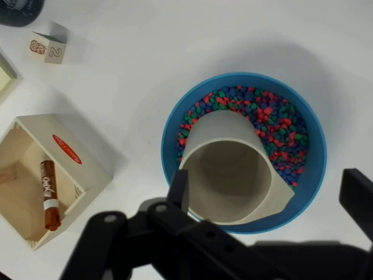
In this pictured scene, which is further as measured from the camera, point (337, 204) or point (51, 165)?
point (51, 165)

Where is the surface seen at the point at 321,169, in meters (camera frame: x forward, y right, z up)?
(0.274, 0.135, -0.029)

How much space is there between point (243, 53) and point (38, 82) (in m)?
0.304

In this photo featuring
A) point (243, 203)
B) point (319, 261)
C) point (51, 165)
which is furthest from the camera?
point (51, 165)

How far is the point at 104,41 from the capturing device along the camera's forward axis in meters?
0.394

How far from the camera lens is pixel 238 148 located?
32.4 centimetres

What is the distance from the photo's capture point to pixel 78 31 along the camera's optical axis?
403 millimetres

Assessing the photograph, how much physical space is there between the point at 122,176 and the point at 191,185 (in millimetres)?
192

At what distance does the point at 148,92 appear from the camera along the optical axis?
38.8 cm

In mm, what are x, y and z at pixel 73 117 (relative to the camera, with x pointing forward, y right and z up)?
(434, -163, 33)

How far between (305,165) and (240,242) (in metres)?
0.241

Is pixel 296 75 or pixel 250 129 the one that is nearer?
pixel 250 129

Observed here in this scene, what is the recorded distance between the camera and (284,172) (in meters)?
0.310

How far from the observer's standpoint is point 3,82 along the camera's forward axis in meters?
0.445

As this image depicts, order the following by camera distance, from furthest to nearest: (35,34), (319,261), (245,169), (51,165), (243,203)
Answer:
(51,165) > (35,34) > (245,169) > (243,203) > (319,261)

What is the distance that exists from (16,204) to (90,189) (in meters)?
0.157

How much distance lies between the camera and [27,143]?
1.485 feet

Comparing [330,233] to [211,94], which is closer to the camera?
[211,94]

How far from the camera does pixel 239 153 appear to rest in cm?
32.3

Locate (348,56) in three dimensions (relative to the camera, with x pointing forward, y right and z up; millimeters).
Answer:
(301, 179, 93)

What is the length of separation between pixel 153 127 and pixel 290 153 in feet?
0.611

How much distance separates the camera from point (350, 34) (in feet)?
0.974

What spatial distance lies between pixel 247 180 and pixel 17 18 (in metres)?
0.369
